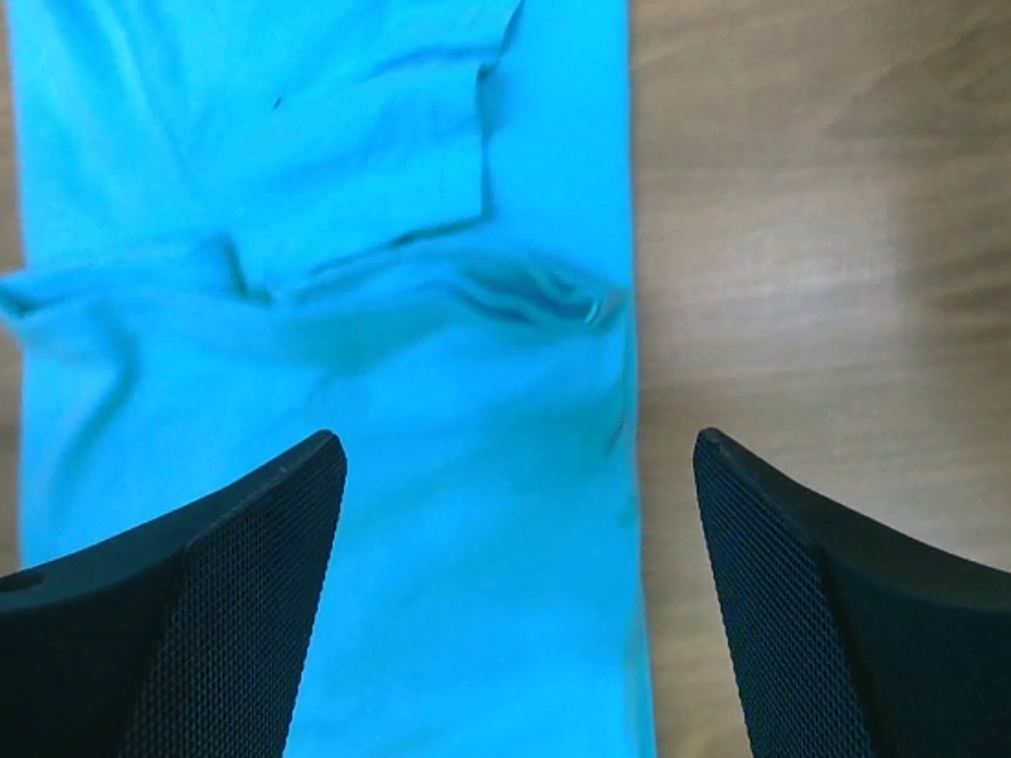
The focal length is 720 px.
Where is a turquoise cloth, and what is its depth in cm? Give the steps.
Location: (324, 135)
Edges: (27, 358), (635, 334)
Span in pixels = √((635 − 27)² + (358 − 334)²) = 608 px
Actual span ≈ 21.5 cm
Distance from the camera = focal length × actual span ÷ span in pixels = 720 × 21.5 ÷ 608 = 25.5 cm
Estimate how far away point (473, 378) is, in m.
0.233
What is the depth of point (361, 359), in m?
0.238
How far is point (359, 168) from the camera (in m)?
0.237
